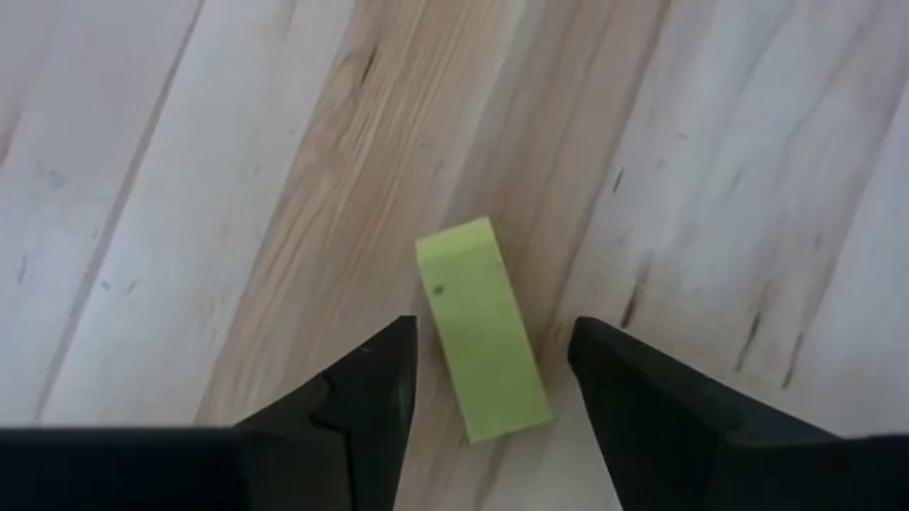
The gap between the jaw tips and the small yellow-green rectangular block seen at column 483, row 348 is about 10 mm.
